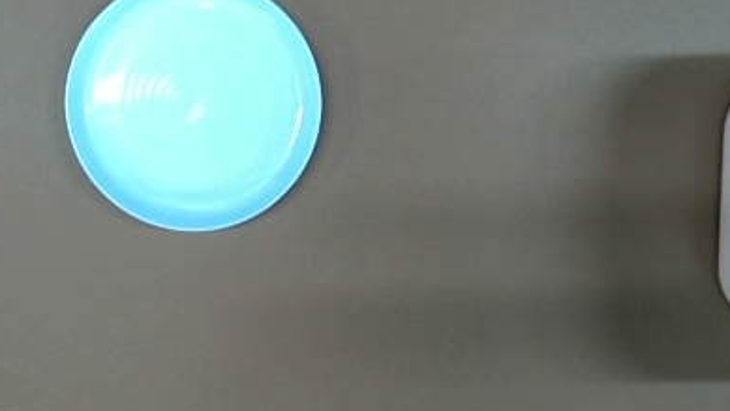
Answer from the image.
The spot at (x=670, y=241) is 0.0 cm above the table.
